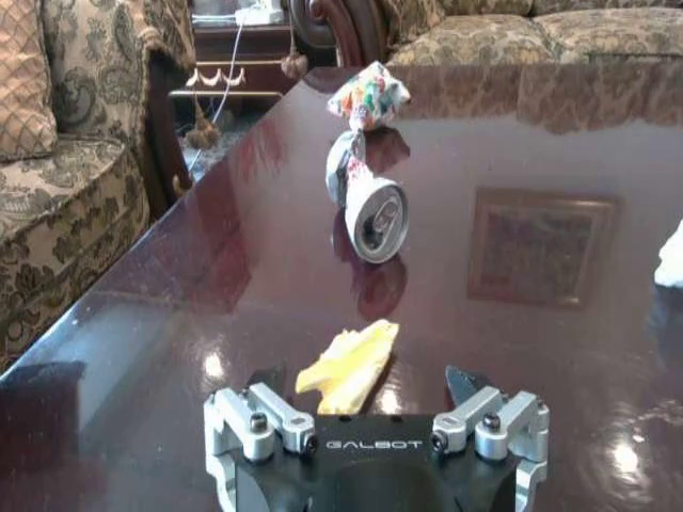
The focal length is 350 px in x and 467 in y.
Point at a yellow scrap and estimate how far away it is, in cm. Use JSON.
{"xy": [349, 365], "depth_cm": 22.1}
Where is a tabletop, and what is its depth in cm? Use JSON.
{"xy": [533, 140], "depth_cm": 44.5}
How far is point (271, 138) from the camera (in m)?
0.517
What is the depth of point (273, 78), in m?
1.340
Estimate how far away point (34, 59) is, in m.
0.733
